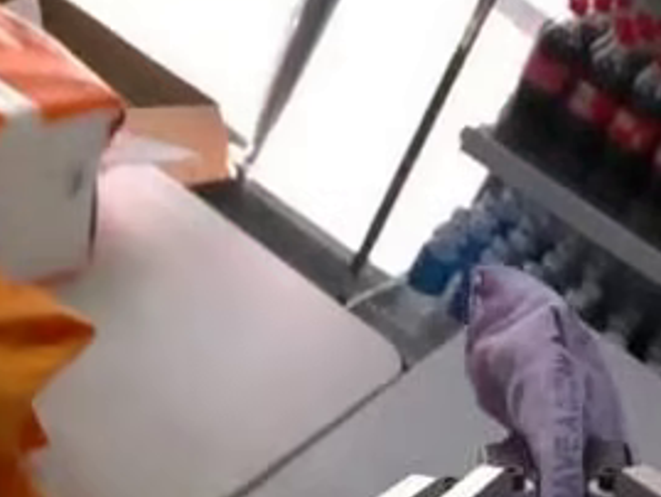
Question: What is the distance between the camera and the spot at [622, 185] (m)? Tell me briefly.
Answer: Maybe 1.06m.

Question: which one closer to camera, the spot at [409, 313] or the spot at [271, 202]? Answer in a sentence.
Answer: The closer one is the spot at [409, 313].

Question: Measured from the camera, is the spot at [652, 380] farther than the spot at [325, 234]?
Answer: no

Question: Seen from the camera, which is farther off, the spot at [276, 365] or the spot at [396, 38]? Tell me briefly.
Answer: Looks like the spot at [396, 38].

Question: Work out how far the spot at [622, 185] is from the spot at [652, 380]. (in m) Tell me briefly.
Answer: Roughly 0.56m.

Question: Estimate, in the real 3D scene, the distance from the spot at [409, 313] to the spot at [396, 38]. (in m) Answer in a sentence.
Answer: They're about 0.85m apart.

